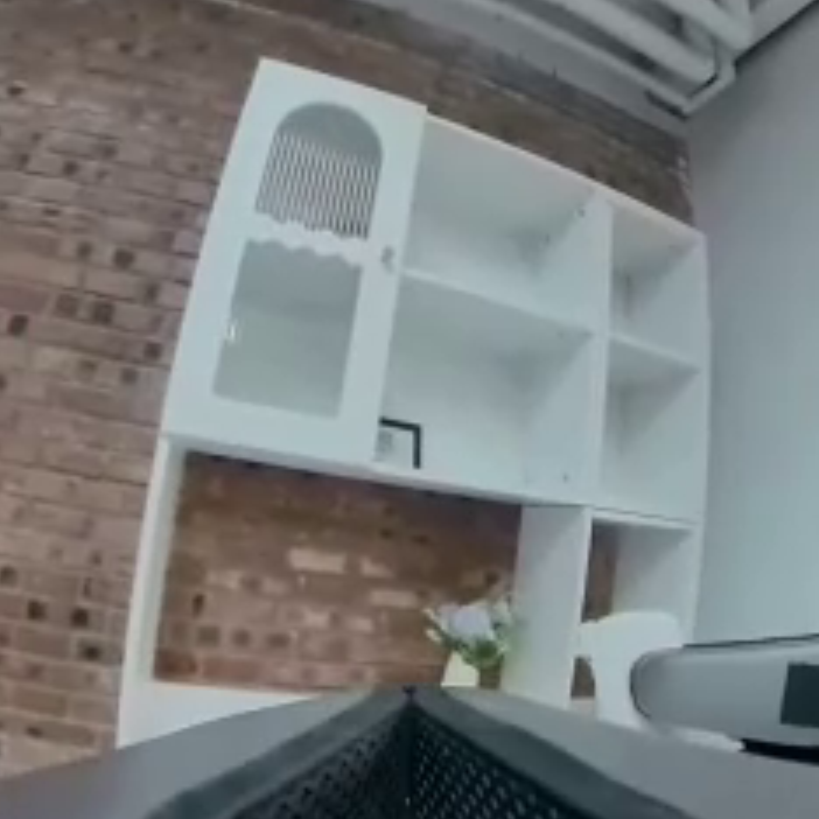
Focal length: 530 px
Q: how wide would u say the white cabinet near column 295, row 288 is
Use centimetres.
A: About 29.4 cm.
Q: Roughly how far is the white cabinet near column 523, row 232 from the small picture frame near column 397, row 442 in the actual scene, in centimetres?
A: About 59.2 cm.
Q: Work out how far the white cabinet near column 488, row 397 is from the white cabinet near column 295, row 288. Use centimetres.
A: About 51.7 cm.
